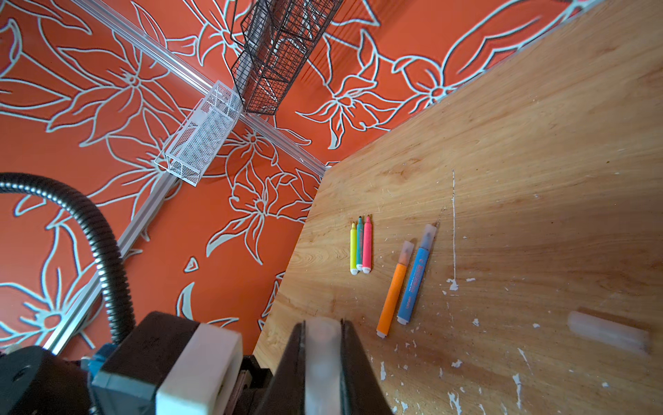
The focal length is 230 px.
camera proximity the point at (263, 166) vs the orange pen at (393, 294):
the orange pen at (393, 294)
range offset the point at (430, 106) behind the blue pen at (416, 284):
0.232 meters
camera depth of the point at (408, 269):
0.348 meters
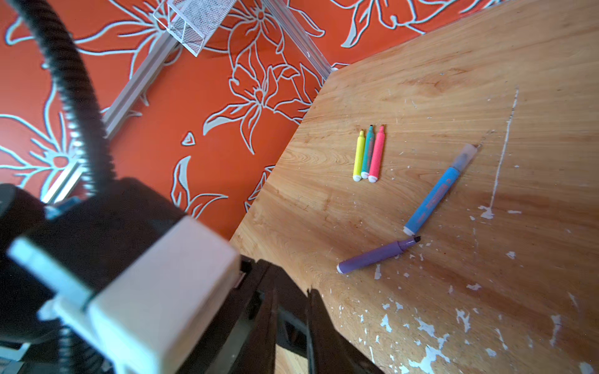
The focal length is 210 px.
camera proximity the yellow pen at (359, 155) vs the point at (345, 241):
the point at (345, 241)
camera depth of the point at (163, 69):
0.565 meters
